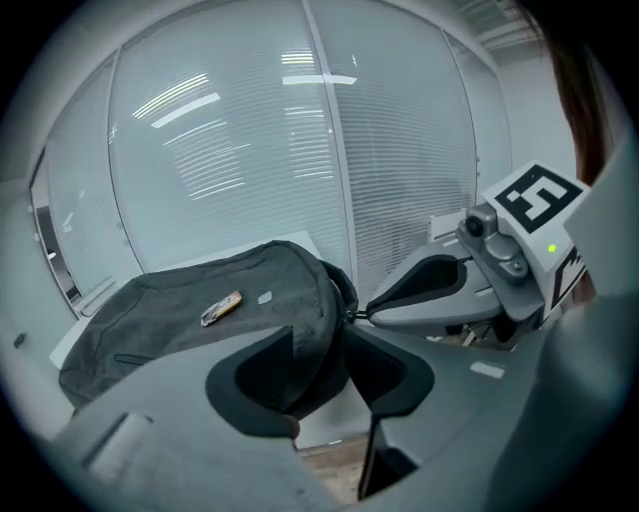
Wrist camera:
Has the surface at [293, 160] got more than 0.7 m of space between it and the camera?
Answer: no
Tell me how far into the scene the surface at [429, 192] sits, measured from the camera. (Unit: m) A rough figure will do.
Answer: 0.71 m
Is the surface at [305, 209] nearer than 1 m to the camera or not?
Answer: yes
